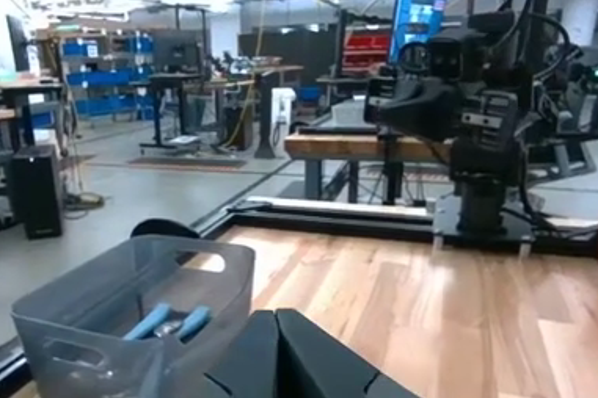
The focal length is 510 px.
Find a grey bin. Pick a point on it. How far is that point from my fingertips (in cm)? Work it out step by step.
Where the fingertips would meet: at (279, 334), depth ≈ 11.0 cm
Grey bin: at (112, 379), depth ≈ 34.5 cm
Forward = object depth - fingertip depth = 34.5 - 11.0 = 23.5 cm
Right of the fingertips ≈ -9.2 cm
Down from the fingertips ≈ 7.2 cm
Total distance = √(forward² + right² + down²) = √(23.5² + (-9.2)² + 7.2²) = 26.2 cm
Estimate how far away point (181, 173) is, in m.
5.119
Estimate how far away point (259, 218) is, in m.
0.818
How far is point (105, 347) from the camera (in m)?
0.335
